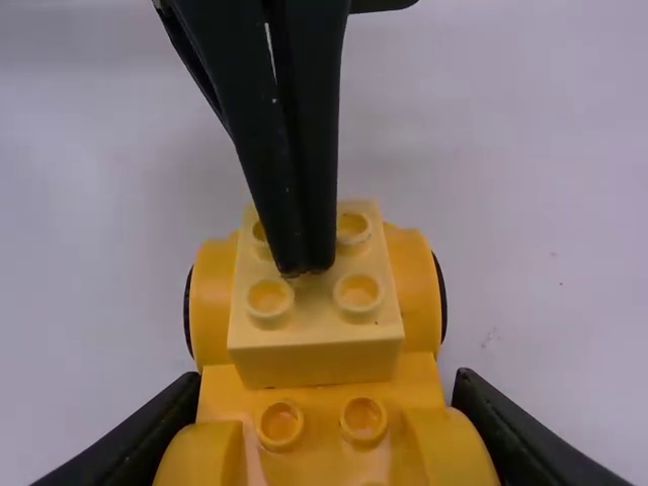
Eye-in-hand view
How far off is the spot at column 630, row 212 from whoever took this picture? 14.2 centimetres
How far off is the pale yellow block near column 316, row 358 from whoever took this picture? 7.9 centimetres
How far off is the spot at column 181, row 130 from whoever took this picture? 18.2 centimetres
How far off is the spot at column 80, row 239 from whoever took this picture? 14.1 centimetres
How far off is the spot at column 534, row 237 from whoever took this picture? 13.6 centimetres
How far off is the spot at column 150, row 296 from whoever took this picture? 12.5 centimetres
